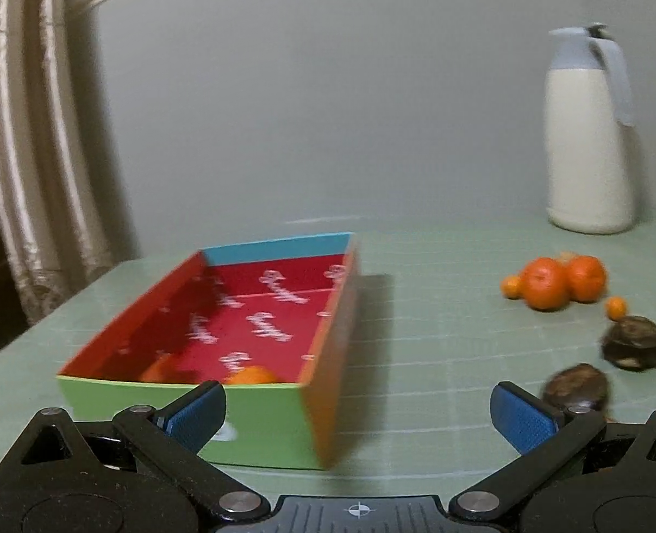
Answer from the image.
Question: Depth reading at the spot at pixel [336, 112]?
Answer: 598 millimeters

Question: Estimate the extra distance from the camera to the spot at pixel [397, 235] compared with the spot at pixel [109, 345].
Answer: 294 millimeters

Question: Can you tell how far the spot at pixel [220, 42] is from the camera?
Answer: 593 millimeters

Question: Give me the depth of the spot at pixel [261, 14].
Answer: 564 millimeters

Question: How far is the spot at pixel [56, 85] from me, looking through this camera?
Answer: 584 millimeters

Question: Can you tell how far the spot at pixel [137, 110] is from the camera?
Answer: 664 millimeters

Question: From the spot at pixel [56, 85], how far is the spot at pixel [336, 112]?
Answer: 537 millimeters

